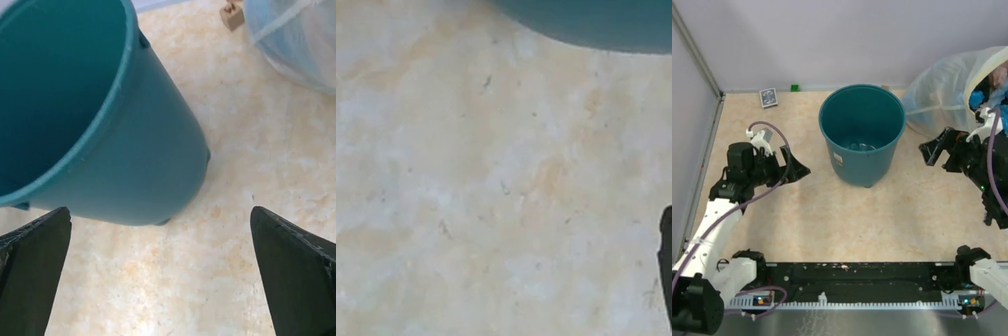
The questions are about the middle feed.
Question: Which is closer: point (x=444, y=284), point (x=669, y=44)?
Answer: Point (x=669, y=44)

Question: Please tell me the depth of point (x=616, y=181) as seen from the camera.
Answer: About 16.5 in

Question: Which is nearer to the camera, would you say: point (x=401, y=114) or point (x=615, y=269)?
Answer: Point (x=401, y=114)

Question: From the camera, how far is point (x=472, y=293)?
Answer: About 14.1 in

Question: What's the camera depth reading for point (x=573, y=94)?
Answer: About 15.4 in

